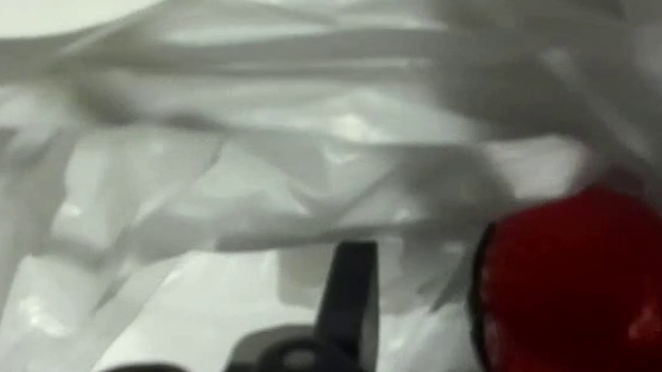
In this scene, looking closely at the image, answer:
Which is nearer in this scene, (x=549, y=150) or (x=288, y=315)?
(x=549, y=150)

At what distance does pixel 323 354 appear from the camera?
11.9 cm

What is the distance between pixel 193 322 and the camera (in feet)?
0.598

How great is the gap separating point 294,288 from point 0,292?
0.190ft

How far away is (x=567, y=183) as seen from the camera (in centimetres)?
15.1

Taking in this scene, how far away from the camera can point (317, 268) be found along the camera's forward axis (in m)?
0.171

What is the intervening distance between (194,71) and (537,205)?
0.215 feet

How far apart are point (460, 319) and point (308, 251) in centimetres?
3.2

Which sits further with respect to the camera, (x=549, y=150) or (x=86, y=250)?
(x=86, y=250)

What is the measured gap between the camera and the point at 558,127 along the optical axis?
146 mm

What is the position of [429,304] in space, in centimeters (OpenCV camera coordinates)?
(1.9, 2.3, 16.8)

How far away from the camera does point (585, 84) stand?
5.62 inches

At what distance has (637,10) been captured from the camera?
0.144m

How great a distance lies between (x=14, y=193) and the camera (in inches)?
6.84

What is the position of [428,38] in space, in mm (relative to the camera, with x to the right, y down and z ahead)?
(17, -25, 147)

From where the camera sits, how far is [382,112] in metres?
0.151

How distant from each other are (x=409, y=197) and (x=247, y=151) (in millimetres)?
30

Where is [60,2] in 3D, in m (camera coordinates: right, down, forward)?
(-0.047, -0.032, 0.160)

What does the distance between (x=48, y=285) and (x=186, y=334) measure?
1.11 inches
